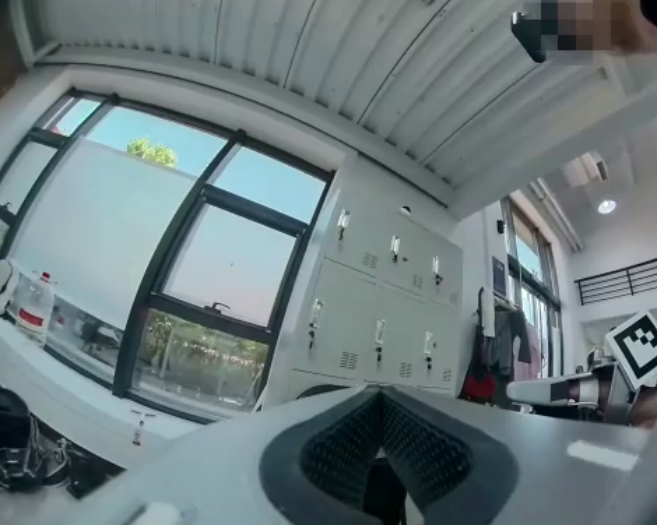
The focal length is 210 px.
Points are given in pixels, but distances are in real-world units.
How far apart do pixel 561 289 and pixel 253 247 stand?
21.722 ft

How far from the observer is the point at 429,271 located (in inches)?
41.10

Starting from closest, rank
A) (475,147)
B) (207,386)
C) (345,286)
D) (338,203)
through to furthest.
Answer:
(345,286)
(338,203)
(207,386)
(475,147)

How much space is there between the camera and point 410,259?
3.354 feet

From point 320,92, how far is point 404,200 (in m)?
1.197

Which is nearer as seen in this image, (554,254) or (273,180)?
(273,180)

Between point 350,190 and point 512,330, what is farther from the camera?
point 512,330

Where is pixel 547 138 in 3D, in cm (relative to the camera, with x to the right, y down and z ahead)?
(157.9, -102.4, 95.7)

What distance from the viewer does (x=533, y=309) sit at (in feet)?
8.816

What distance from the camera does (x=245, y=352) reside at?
1328 millimetres

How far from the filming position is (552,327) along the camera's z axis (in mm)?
2841

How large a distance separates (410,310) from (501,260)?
2157 millimetres

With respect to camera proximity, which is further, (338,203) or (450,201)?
(450,201)

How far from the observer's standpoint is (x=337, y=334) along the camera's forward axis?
782 millimetres

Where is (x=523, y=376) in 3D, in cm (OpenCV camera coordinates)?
(170.2, 102.2, 121.3)

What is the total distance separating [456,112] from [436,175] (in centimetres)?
70.6

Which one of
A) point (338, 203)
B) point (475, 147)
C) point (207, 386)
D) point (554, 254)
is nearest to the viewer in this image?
point (338, 203)

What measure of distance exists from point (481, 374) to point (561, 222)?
5825 mm

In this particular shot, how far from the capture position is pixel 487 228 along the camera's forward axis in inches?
86.79

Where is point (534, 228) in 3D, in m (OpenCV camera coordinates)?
(5.164, -1.031, 3.804)

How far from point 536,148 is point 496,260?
1.444m

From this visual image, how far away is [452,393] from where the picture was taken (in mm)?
854

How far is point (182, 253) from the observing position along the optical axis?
1.385 metres
